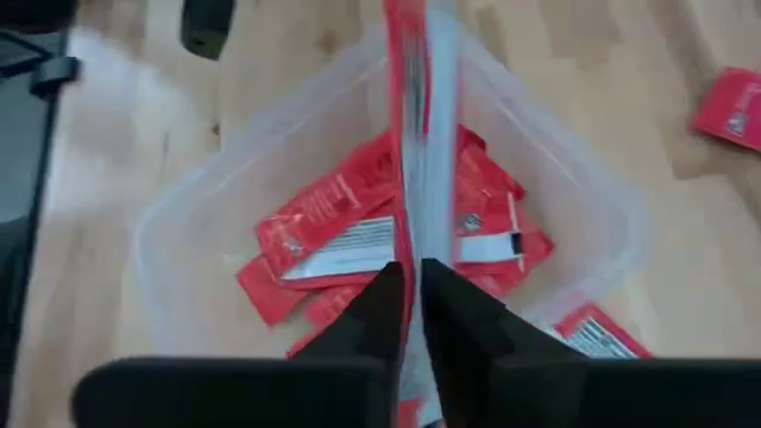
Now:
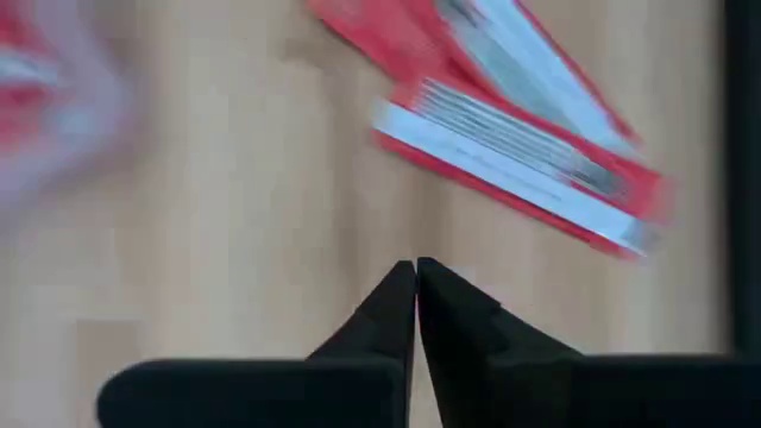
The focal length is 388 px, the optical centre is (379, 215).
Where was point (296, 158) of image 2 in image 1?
[670, 250]
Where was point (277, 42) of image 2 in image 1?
[611, 148]
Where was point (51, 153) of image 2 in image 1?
hidden
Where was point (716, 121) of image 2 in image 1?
out of view
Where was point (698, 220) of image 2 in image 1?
out of view
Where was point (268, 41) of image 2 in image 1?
[601, 149]
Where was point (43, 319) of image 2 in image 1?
out of view
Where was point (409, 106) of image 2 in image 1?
out of view
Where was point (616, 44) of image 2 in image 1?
out of view
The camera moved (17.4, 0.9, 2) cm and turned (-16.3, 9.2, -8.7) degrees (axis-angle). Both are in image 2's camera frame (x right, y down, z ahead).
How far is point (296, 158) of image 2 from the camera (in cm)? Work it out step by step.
In image 1: (670, 250)
Lens distortion: small
With the camera's turn undone = (670, 250) rotated by (16.3, -9.2, 8.7) degrees = (583, 176)
Shift in x = 583 - 296 = 287 px
Pixels from centre = 583 - 379 = 204 px
Depth = (focal length × move right - pixels from centre × move ahead) / shift = (388 × 17.4 - 204 × 2) / 287 = (6751.2 - 408) / 287 = 6343.2 / 287 = 22.1 cm
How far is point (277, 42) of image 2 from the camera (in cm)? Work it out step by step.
In image 1: (611, 148)
Lens distortion: small
With the camera's turn undone = (611, 148) rotated by (16.3, -9.2, 8.7) degrees = (563, 69)
Shift in x = 563 - 277 = 286 px
Pixels from centre = 563 - 379 = 184 px
Depth = (focal length × move right - pixels from centre × move ahead) / shift = (388 × 17.4 - 184 × 2) / 286 = (6751.2 - 368) / 286 = 6383.2 / 286 = 22.3 cm
